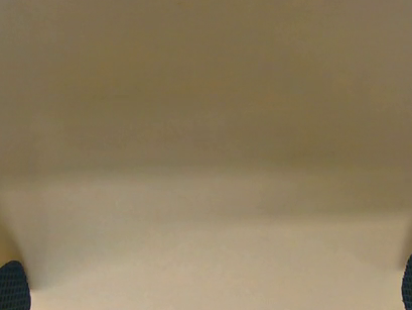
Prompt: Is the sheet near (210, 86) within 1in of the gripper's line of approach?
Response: no

